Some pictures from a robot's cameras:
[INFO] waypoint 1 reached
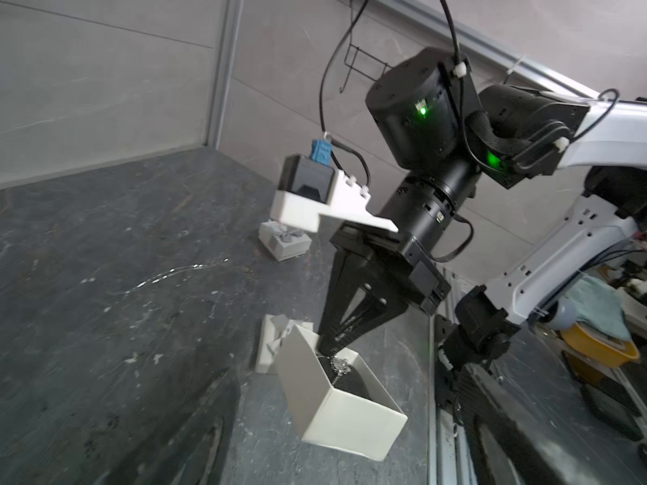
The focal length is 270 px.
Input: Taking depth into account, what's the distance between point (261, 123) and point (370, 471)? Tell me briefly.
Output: Taking depth into account, point (261, 123) and point (370, 471) are 773 mm apart.
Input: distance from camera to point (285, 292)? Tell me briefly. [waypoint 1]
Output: Looking through the camera, point (285, 292) is about 486 mm away.
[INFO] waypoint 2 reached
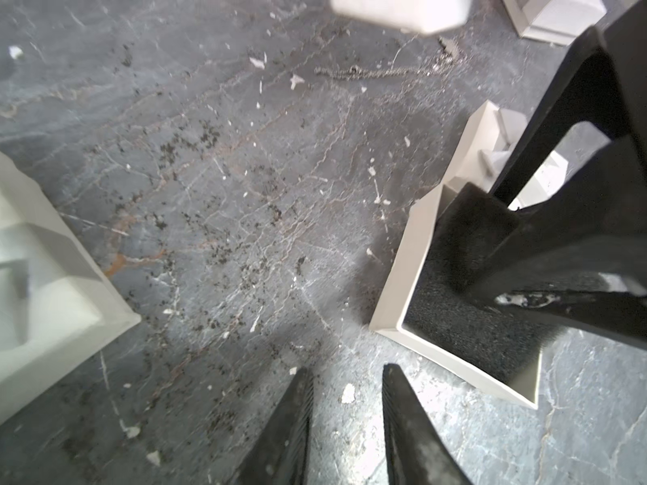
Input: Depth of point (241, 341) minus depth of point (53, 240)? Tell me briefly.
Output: Relative to the camera, point (241, 341) is deeper than point (53, 240) by 27 mm.
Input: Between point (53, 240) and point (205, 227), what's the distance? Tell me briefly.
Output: The Euclidean distance from point (53, 240) to point (205, 227) measures 50 mm.
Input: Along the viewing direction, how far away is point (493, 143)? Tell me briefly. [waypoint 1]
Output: The depth of point (493, 143) is 198 mm.
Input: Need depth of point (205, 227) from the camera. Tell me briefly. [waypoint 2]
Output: Measured from the camera, point (205, 227) is 137 mm away.
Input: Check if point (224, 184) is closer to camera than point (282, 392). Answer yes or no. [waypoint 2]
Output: no
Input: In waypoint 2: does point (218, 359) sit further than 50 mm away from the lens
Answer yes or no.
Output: yes
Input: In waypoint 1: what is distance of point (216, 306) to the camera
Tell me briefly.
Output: The camera sees point (216, 306) at a depth of 420 mm.
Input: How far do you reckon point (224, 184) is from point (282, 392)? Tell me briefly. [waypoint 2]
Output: distance from point (224, 184) to point (282, 392) is roughly 98 mm
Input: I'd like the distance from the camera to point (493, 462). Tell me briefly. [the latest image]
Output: Relative to the camera, point (493, 462) sits at a depth of 132 mm.
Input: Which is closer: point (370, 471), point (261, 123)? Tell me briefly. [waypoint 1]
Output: Of point (261, 123) and point (370, 471), the one nearer the lens is point (370, 471).
